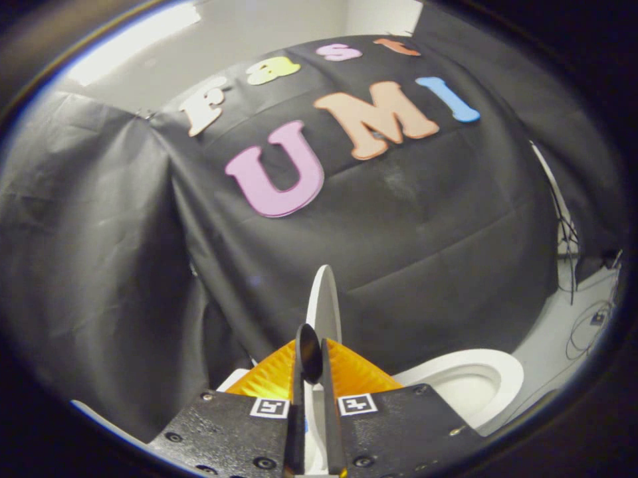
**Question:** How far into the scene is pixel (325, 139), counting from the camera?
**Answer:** 57.7 cm

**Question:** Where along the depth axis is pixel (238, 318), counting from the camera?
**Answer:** 54.6 cm

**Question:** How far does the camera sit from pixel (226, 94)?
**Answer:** 67.2 cm

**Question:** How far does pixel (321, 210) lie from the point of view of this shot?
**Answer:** 57.8 cm

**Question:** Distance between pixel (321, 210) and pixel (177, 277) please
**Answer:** 45.8 cm

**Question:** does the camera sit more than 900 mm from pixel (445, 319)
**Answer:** No

